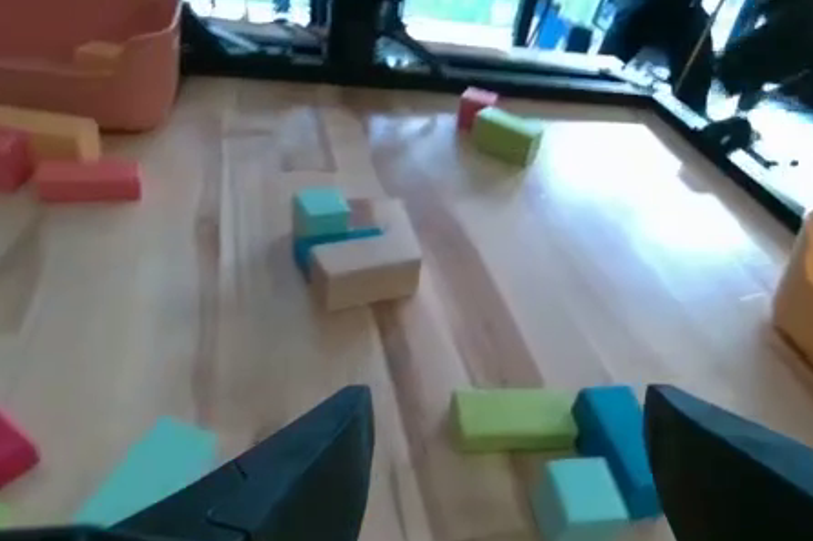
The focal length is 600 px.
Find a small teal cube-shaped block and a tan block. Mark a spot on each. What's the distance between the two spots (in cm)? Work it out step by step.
Small teal cube-shaped block: pixel (580, 509), depth ~ 24.7 cm
Tan block: pixel (66, 133), depth ~ 39.1 cm
Offset in the image plane ~ 37.0 cm
Depth offset = 39.1 - 24.7 = 14.4 cm
Straight-line distance = sqrt(offset in the image plane**2 + depth offset**2) = sqrt(37.0**2 + 14.4**2) = 39.7 cm
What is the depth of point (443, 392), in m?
0.321
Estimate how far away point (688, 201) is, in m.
0.565
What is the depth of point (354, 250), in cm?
35.1
